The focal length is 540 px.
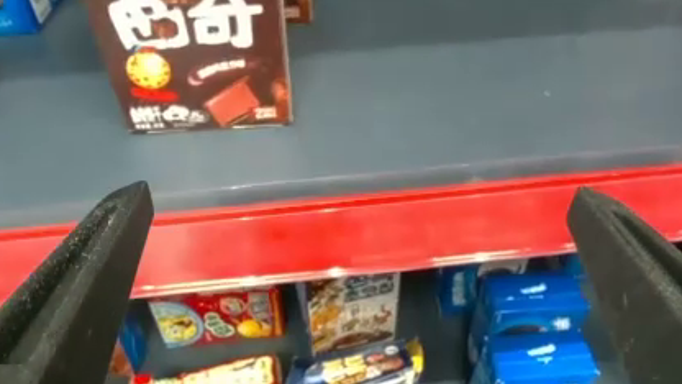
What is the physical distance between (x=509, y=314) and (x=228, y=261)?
1.088 ft

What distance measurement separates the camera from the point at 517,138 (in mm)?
281

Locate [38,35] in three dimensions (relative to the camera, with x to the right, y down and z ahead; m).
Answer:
(-0.204, -0.105, 0.359)

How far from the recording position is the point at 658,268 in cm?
9.7

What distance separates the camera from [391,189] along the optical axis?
0.263 m

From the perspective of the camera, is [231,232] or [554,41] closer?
[231,232]

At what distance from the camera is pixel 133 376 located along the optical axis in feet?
1.662

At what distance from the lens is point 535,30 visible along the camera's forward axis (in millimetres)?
363

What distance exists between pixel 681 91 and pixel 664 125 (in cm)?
3.8

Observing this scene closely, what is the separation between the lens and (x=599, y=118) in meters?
0.294

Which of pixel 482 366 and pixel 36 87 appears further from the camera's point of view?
pixel 482 366

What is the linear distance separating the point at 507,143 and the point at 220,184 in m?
0.145

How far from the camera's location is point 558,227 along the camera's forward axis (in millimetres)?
273

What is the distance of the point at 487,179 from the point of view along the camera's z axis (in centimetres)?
26.9

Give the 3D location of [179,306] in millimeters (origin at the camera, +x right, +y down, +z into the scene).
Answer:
(-177, 125, 570)

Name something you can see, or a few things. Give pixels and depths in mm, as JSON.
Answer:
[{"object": "brown cookie box", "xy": [187, 22], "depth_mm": 253}]

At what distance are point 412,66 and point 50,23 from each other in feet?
0.829

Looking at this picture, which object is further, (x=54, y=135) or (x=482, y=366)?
(x=482, y=366)
